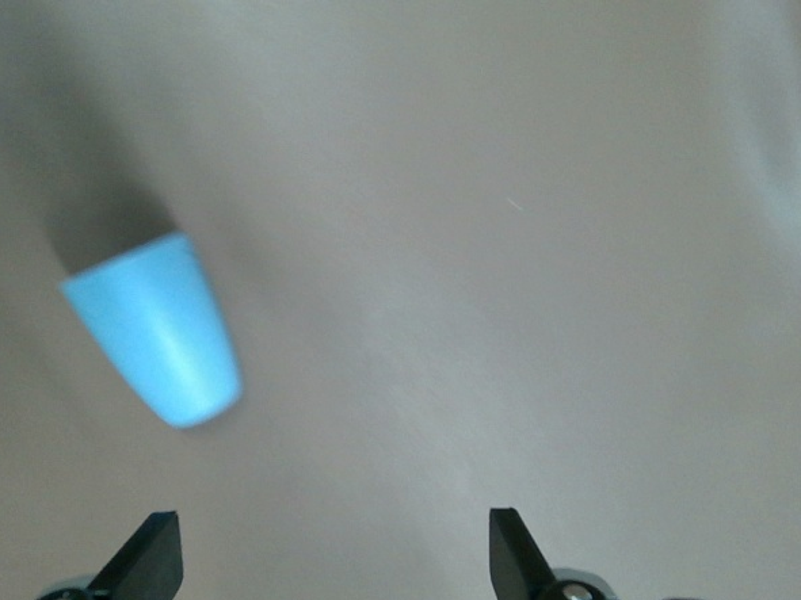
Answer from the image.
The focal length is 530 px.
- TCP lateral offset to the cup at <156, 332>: left by 11.1 centimetres
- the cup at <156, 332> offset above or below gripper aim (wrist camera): up by 4.0 centimetres
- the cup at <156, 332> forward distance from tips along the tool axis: 14.4 centimetres
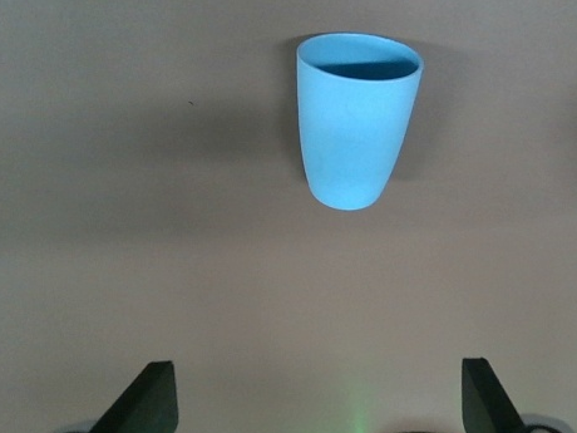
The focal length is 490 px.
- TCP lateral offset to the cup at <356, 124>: right by 1.5 centimetres
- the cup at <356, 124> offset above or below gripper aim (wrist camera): up by 8.4 centimetres
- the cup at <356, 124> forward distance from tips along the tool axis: 14.4 centimetres
